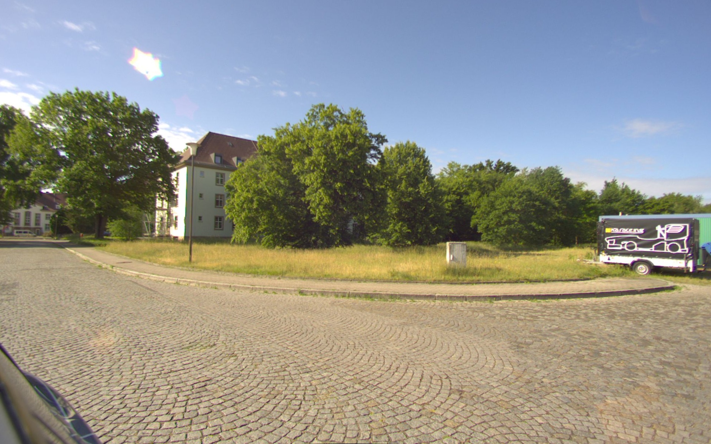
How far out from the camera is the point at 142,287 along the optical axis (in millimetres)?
11087

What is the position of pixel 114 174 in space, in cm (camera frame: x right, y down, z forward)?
(-2678, -512, 4196)

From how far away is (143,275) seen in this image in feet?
45.2

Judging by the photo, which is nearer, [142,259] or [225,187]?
[142,259]

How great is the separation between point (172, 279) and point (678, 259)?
19.1 meters

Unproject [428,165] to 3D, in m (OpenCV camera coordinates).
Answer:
(9.02, -6.21, 42.61)

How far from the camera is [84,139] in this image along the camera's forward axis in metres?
41.1

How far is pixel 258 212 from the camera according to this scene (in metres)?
26.2

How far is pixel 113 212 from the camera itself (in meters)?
45.8

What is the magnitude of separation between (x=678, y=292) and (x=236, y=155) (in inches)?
2513

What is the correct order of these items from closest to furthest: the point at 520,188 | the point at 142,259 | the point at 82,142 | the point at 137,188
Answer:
1. the point at 142,259
2. the point at 82,142
3. the point at 137,188
4. the point at 520,188

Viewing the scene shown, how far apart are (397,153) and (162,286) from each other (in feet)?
112

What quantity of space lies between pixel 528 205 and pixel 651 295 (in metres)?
39.1

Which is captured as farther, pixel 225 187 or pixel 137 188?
pixel 225 187

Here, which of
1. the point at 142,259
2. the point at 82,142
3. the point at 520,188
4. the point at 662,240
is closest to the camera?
the point at 662,240

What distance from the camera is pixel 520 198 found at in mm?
47876

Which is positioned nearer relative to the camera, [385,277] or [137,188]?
[385,277]

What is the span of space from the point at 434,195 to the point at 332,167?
62.9 ft

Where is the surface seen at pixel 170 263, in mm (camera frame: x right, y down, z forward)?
(-8441, 1971, 17414)

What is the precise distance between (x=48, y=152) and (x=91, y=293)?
43010mm

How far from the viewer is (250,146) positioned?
7153 cm

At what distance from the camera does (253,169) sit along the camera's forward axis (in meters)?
28.0

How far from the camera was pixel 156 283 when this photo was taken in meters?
12.9
